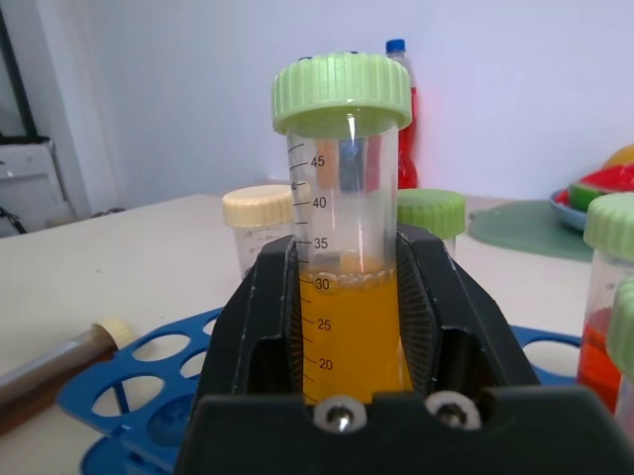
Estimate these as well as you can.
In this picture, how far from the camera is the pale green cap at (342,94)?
0.076 metres

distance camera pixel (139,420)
0.134 metres

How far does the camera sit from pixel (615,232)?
0.106 metres

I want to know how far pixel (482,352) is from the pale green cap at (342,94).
0.052 metres

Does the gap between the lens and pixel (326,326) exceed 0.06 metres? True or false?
True

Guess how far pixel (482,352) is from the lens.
0.062 metres

